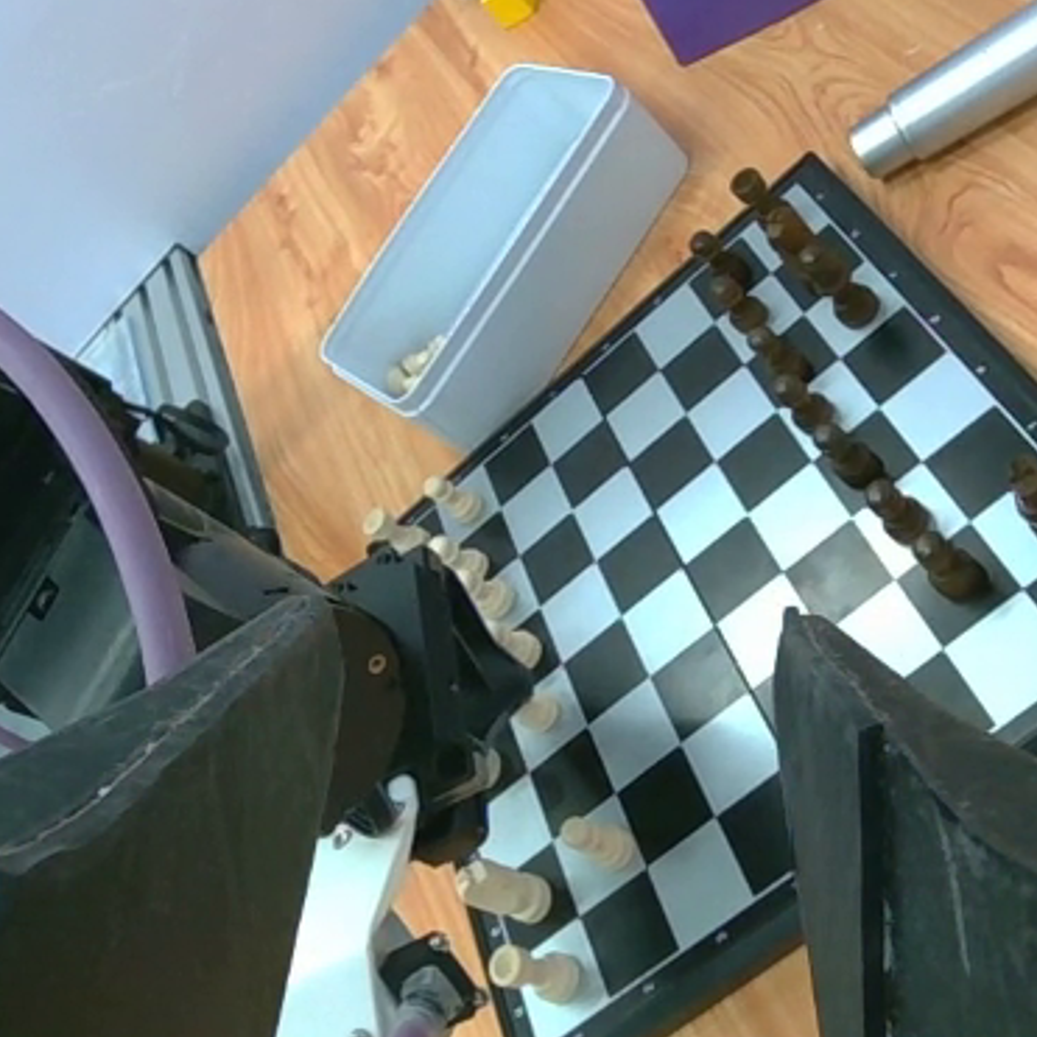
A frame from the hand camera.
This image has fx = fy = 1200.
need distance the board at column 675, row 526 to the white bin at column 591, row 163
I need it in centimeters.
Answer:
18.9
What is the longest measurement of the white bin at column 591, row 163? I need it in centimeters.
Answer:
18.4
Determine whether the white bin at column 591, row 163 or the board at column 675, row 526 is closer to the camera.
Answer:
board
